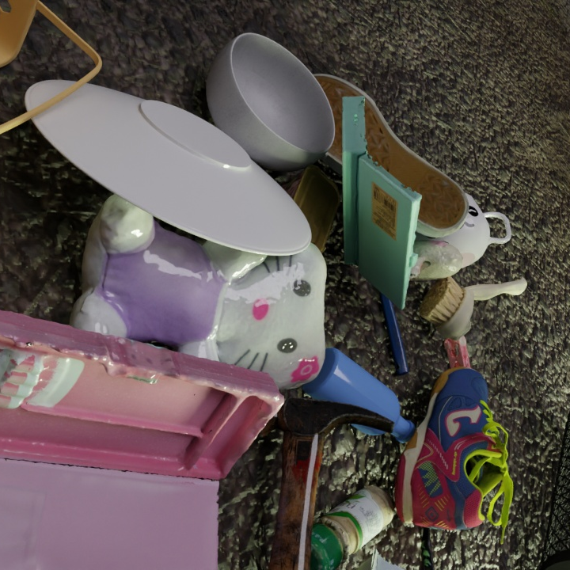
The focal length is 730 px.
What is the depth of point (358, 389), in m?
0.651
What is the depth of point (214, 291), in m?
0.509
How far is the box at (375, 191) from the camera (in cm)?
68.5
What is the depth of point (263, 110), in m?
0.666
